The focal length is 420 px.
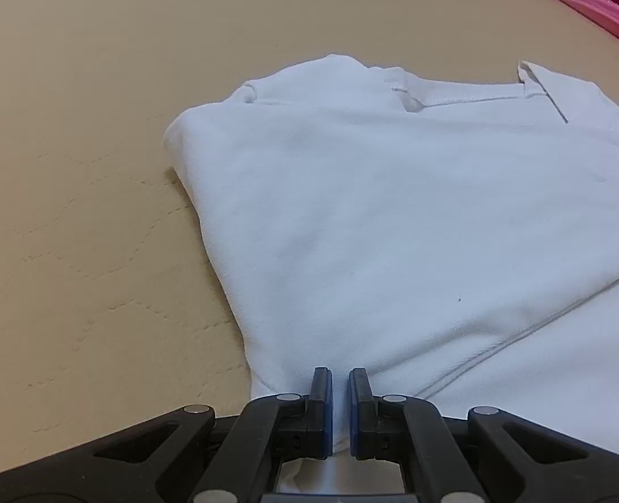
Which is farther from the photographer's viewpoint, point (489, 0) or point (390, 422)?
point (489, 0)

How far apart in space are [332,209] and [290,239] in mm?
24

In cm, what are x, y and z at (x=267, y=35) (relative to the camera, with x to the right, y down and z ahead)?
(-4.2, -19.7, 35.1)

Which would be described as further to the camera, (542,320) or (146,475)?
(542,320)

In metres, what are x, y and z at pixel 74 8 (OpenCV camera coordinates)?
(-0.303, -0.311, 0.411)

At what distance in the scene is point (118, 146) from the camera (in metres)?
0.243

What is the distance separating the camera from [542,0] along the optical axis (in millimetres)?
667

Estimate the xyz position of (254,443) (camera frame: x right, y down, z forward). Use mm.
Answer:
(-12, 39, 80)

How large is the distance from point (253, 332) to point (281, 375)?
2.0 cm

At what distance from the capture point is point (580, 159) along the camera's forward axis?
23.9 cm

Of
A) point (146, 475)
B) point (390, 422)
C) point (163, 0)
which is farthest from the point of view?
point (163, 0)

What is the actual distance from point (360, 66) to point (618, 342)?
8.57 inches

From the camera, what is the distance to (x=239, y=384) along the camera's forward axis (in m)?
0.157

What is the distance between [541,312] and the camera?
0.553 ft

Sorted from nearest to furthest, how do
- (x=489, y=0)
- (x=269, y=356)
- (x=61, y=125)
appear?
(x=269, y=356), (x=61, y=125), (x=489, y=0)

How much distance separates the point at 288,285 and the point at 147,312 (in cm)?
6.6

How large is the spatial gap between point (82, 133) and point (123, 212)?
0.090 metres

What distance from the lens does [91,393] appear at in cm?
15.1

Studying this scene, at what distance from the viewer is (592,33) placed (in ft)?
1.962

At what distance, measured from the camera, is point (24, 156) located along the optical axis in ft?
0.772

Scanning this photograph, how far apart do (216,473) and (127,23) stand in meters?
0.447

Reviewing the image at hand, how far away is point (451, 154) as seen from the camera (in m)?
0.215

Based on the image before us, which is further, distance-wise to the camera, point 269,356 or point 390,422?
point 269,356
